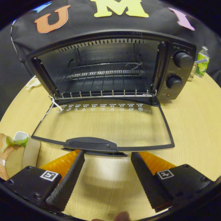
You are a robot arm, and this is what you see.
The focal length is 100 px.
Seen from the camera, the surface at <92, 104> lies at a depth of 26.9 cm.
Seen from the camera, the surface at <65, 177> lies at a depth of 6.7 cm.
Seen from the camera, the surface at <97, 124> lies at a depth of 22.8 cm.
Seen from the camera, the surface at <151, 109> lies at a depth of 23.4 cm.
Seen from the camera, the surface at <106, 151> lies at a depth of 13.9 cm.
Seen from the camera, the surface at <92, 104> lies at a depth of 26.8 cm.
